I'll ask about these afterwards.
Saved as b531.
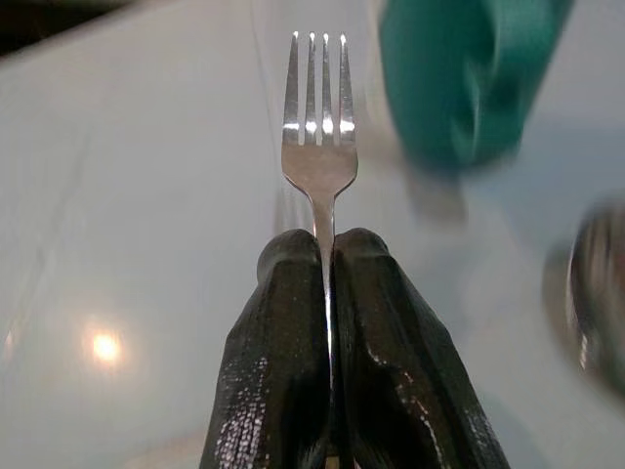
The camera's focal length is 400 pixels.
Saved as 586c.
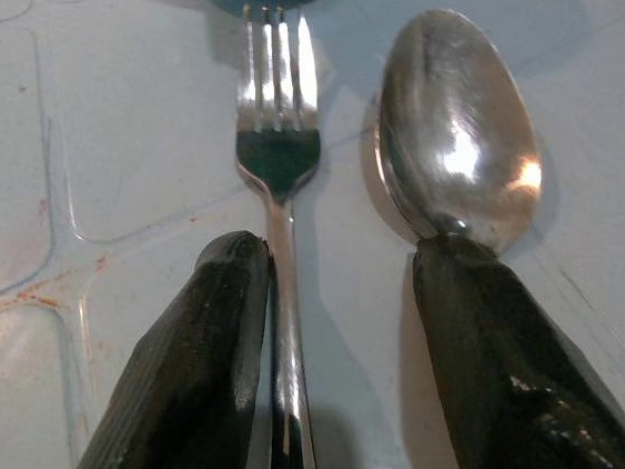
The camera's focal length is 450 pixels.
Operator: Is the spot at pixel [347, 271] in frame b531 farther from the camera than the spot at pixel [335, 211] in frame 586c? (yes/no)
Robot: No.
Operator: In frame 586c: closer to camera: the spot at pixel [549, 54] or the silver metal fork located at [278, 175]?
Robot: The silver metal fork located at [278, 175].
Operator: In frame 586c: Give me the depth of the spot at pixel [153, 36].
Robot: 5.7 inches.
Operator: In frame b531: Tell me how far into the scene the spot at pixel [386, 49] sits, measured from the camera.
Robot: 5.4 inches.
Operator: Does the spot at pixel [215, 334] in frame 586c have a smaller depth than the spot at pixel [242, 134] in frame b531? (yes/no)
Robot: Yes.
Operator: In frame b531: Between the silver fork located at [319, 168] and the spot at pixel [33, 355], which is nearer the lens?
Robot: The silver fork located at [319, 168].
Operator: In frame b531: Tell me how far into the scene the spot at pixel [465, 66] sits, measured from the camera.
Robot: 4.9 inches.
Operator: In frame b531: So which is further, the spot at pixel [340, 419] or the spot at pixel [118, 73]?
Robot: The spot at pixel [118, 73].
